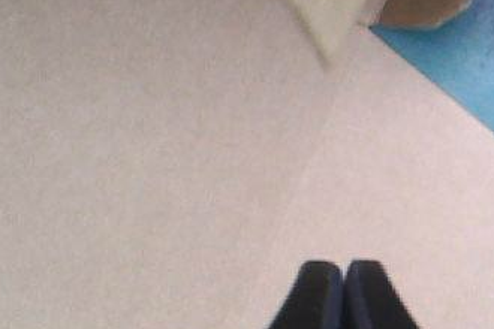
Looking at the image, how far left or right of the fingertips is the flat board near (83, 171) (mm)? Estimate: 104 millimeters to the left.
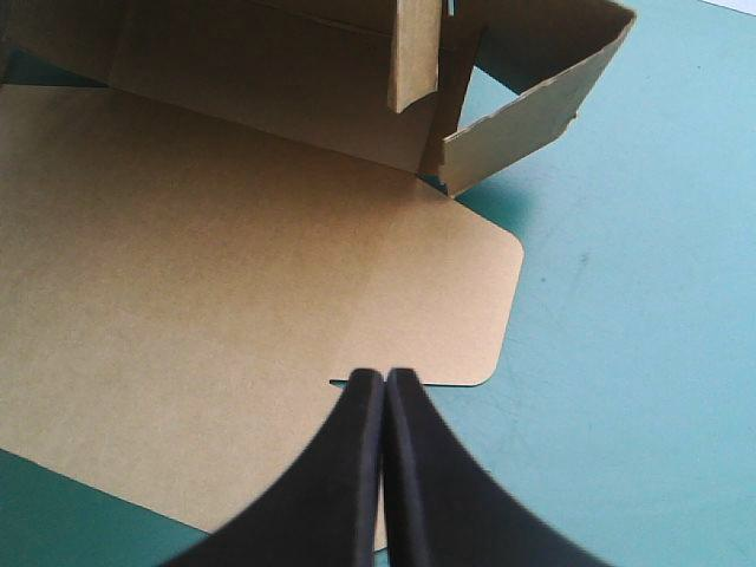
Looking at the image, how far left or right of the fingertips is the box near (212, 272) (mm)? Estimate: 118 millimeters to the left.
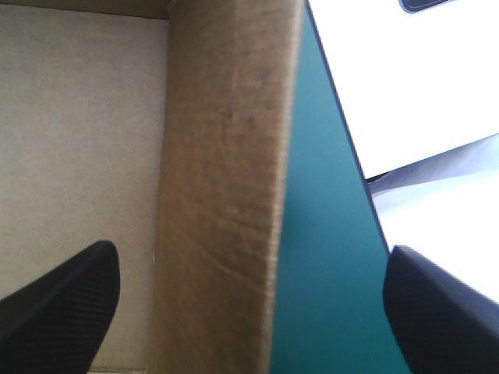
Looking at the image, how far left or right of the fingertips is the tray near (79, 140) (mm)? Estimate: 87 millimeters to the left.
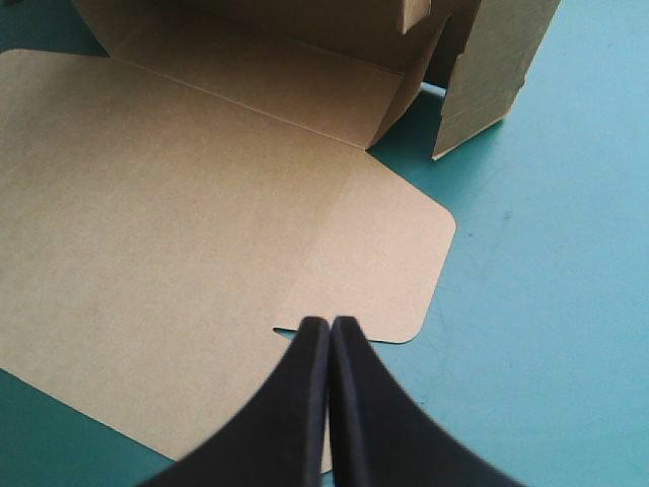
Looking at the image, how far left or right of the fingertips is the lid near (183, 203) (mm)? Estimate: 119 millimeters to the left.
